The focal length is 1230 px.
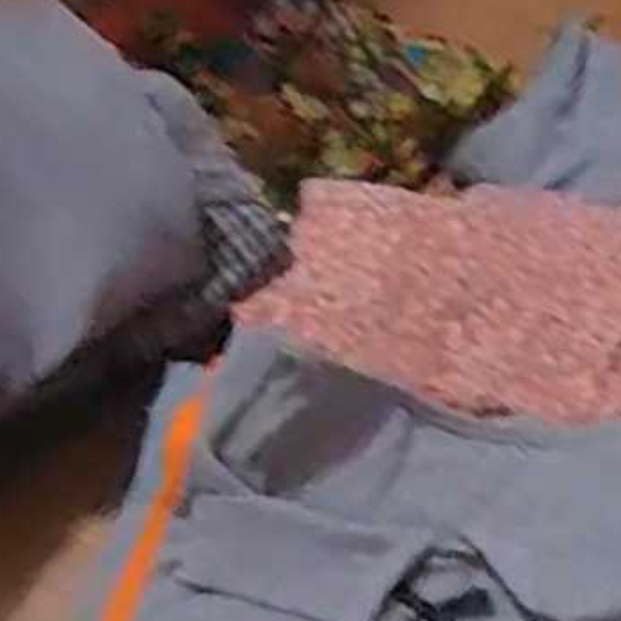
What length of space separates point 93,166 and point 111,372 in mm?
109

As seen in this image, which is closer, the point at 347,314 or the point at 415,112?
the point at 347,314

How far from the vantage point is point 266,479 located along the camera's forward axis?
529 mm

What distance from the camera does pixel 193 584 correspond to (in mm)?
516

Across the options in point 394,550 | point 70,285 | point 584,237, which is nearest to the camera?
point 394,550

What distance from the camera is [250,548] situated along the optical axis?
0.519 meters

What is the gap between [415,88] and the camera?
0.854m

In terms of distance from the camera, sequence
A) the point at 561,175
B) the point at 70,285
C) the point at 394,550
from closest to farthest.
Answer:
the point at 394,550 → the point at 70,285 → the point at 561,175

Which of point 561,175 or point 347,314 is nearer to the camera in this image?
point 347,314

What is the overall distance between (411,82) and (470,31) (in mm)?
78

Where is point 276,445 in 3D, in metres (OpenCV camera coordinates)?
(-0.015, 0.059, 0.531)

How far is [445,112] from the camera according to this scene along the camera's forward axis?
2.735 feet

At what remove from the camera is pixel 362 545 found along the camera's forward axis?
1.686 ft

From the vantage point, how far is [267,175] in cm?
81.3

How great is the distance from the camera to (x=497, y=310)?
0.662m

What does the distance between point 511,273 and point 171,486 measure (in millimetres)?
231

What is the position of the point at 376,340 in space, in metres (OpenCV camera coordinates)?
(0.036, 0.017, 0.668)

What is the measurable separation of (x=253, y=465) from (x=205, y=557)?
0.044 meters

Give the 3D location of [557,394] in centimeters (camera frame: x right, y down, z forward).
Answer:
(12.9, 4.4, 63.9)

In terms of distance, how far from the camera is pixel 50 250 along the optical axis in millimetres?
615

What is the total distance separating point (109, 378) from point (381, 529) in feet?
0.662

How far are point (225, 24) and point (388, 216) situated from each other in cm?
28.7
